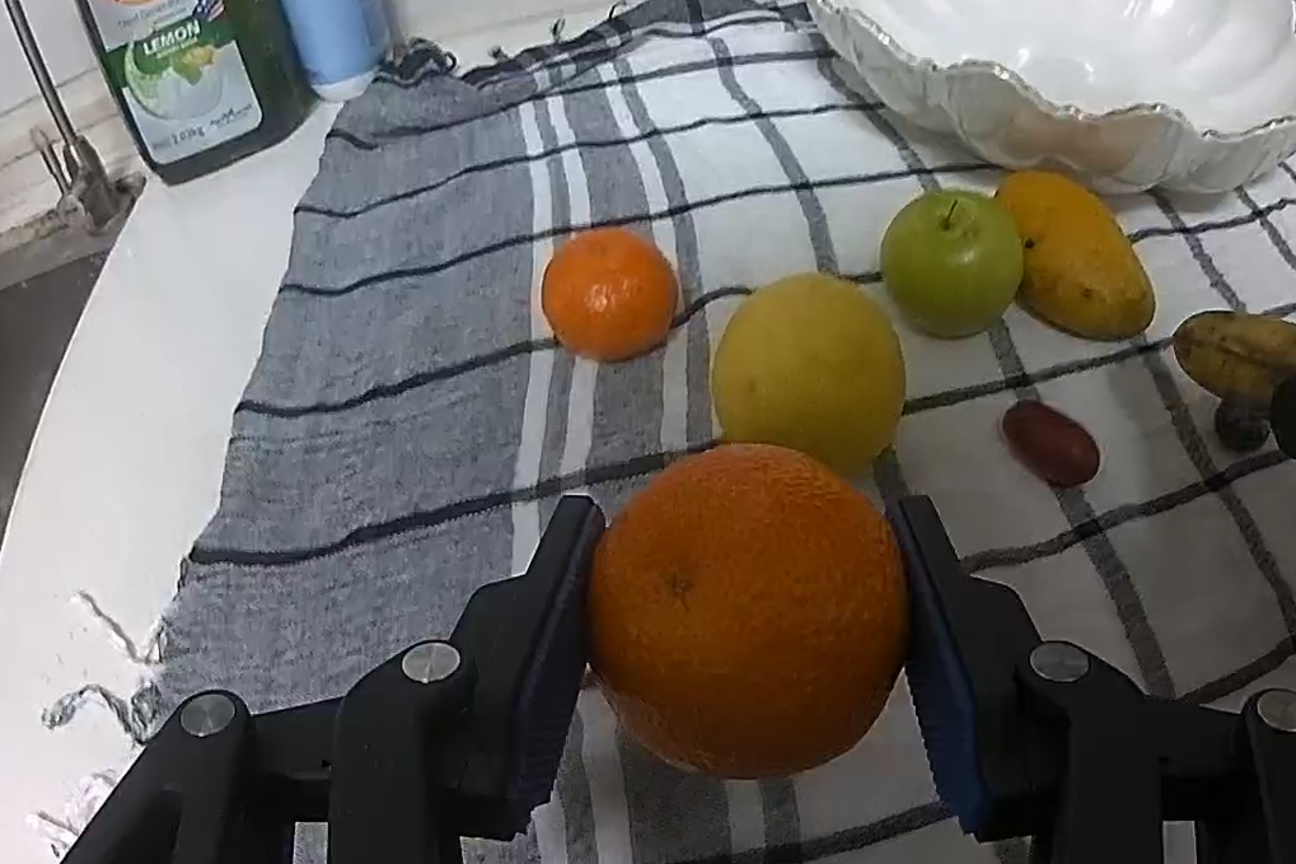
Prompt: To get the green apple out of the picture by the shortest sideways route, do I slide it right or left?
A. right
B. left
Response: A

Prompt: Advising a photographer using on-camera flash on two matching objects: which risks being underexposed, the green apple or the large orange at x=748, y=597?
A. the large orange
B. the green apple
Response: B

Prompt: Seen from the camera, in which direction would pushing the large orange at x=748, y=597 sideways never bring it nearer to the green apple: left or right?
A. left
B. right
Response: A

